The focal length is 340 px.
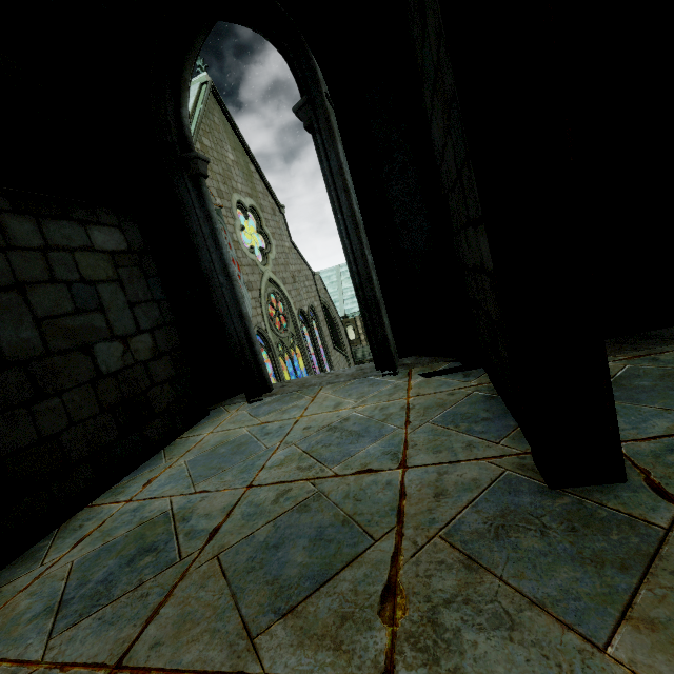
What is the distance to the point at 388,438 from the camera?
2.71 meters

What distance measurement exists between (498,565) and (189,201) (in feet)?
15.7

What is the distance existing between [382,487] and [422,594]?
759 mm

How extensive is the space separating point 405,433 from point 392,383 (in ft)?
4.10

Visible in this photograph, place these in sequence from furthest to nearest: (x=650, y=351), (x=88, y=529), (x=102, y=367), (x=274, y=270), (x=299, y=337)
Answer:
(x=299, y=337), (x=274, y=270), (x=102, y=367), (x=650, y=351), (x=88, y=529)

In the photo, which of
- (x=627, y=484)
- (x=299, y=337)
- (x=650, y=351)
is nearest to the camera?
(x=627, y=484)

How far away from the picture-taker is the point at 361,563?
1.60 meters

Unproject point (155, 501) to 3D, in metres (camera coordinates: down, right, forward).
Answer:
(1.36, -1.50, 2.77)

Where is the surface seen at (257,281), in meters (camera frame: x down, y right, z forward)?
(-2.98, -4.29, 18.19)

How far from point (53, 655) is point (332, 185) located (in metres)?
4.21

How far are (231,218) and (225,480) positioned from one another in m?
16.6

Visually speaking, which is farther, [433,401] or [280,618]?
[433,401]

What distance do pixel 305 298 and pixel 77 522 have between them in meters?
22.5

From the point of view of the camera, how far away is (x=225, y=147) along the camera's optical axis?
18266 millimetres

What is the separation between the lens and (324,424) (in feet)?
10.9

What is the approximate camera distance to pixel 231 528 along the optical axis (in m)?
2.15

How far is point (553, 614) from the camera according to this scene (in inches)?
46.2

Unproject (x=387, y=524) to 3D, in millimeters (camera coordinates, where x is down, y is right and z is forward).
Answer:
(1004, 267, 1801)

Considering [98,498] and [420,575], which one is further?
[98,498]

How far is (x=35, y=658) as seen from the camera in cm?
160

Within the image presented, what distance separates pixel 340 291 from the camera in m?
41.0

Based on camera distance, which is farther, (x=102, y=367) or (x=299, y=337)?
(x=299, y=337)

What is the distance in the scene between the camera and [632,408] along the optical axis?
2189 millimetres
